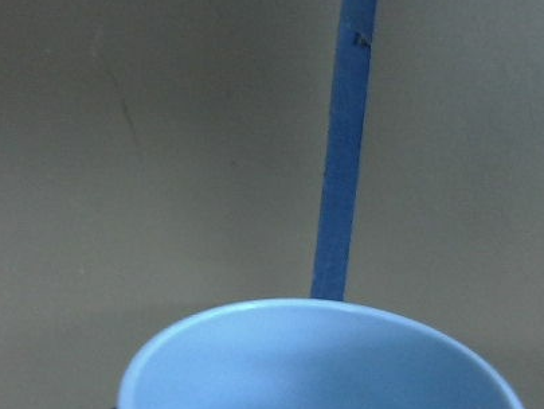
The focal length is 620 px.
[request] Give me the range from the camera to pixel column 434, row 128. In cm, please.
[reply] It's about 18.1 centimetres away.
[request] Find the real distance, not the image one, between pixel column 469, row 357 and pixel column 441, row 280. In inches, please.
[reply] They're about 1.0 inches apart.
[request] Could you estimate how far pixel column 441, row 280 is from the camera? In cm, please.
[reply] Roughly 18.7 centimetres from the viewpoint.
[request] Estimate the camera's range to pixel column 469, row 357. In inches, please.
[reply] 6.7 inches.
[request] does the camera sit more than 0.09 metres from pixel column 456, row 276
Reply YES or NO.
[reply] YES
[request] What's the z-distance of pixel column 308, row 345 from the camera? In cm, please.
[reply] 16.1 centimetres or so.
